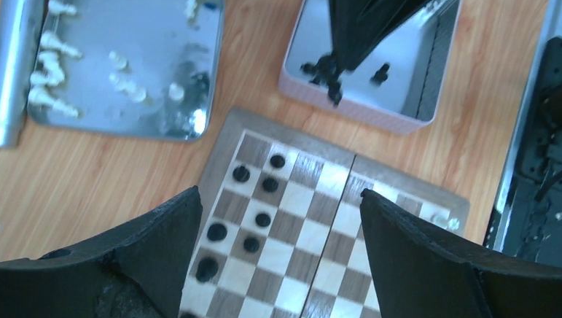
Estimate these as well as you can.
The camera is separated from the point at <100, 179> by 33.3 centimetres.
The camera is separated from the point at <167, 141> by 34.6 centimetres.
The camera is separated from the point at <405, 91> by 38.3 centimetres.
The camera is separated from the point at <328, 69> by 20.8 centimetres.
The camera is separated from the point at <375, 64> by 38.3 centimetres.
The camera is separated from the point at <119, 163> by 33.7 centimetres.
